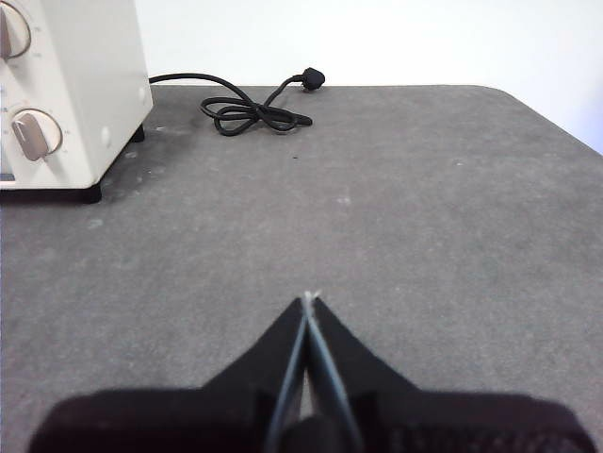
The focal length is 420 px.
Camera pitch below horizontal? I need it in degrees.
34°

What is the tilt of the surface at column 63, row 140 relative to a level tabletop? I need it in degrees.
89°

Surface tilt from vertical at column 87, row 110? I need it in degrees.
0°

